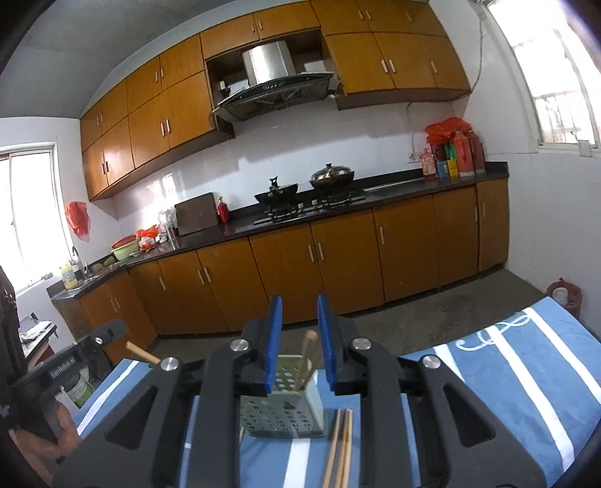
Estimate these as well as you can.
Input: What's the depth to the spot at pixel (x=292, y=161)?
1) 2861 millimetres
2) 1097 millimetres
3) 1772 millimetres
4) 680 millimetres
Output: 3) 1772 millimetres
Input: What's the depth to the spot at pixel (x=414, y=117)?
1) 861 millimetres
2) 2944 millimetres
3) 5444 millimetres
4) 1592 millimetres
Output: 4) 1592 millimetres
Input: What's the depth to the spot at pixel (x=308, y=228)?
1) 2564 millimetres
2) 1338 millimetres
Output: 2) 1338 millimetres
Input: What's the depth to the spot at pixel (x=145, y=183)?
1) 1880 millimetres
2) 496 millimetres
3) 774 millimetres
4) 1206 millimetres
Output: 1) 1880 millimetres
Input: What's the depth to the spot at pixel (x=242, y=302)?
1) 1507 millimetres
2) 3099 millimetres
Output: 1) 1507 millimetres
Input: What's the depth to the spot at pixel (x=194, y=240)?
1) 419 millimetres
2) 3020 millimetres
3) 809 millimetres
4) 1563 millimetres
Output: 4) 1563 millimetres
